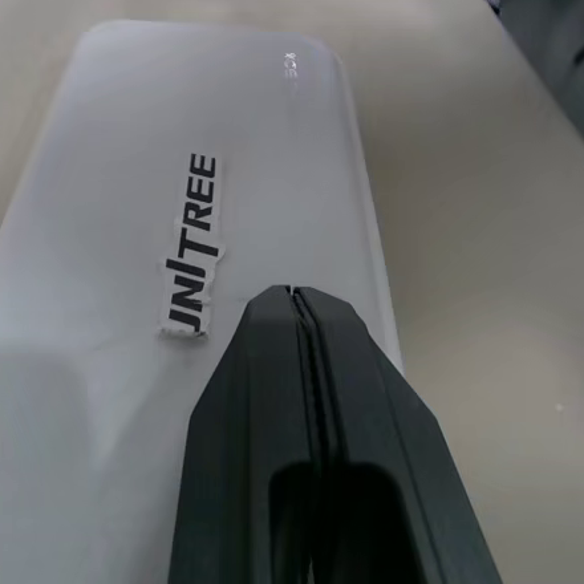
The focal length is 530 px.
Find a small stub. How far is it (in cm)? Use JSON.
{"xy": [191, 262], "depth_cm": 11.2}
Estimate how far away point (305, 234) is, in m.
0.122
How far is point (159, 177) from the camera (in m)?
0.127
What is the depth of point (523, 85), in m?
0.238
